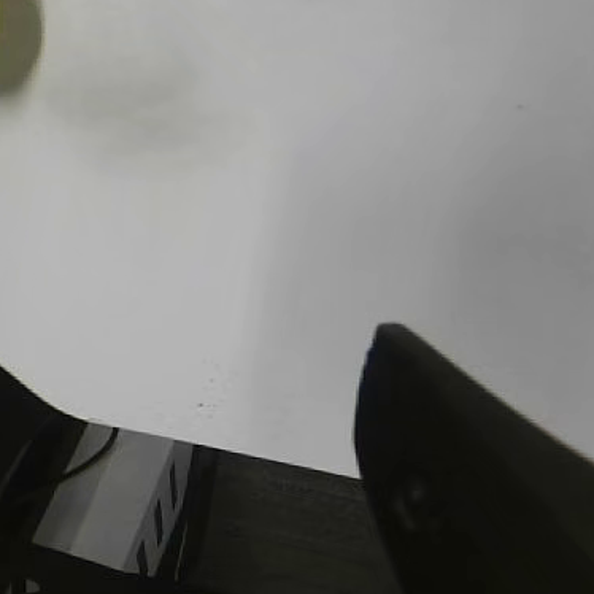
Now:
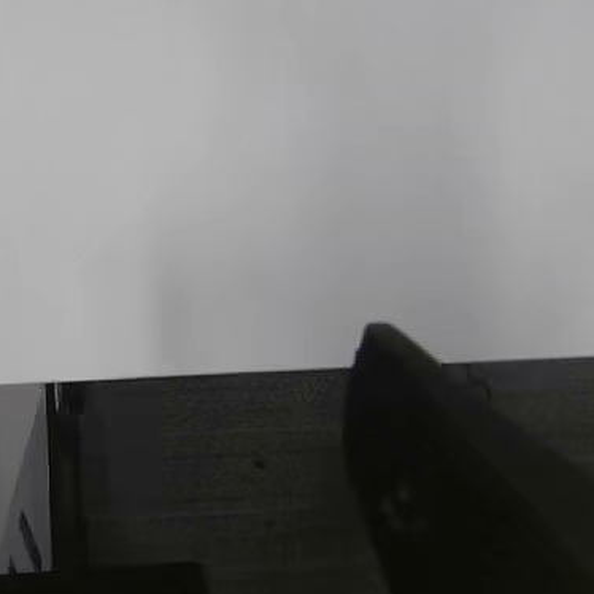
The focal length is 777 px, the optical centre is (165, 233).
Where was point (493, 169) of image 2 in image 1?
out of view
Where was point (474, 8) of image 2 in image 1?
out of view
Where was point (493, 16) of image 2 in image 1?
out of view
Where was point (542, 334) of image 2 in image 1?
out of view
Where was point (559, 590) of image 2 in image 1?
on the gripper
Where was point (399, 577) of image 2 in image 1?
on the gripper
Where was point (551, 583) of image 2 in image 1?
on the gripper
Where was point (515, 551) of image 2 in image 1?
on the gripper
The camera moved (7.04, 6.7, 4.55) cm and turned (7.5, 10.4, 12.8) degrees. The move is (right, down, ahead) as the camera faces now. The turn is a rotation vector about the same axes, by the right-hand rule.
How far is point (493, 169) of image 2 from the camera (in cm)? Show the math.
Match in image 1: out of view, so can't triangulate
Depth ≈ 26.7 cm
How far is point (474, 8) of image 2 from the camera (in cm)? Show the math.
Match in image 1: out of view, so can't triangulate
Depth ≈ 25.5 cm
